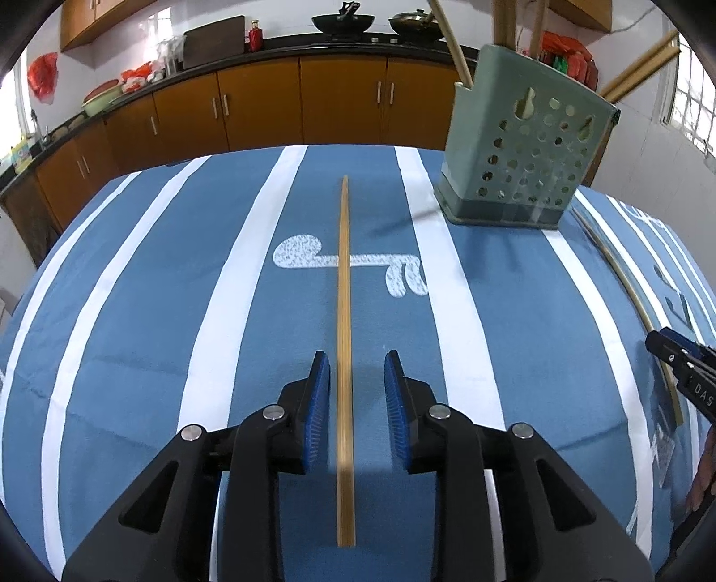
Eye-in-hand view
Point (309,237) is how far from point (257,368) in cm?
9.8 centimetres
From the camera, how far is point (267,311) in cm?
14.8 centimetres
Does point (198,434) fall at a range of less than 4 centimetres from the camera?
nope
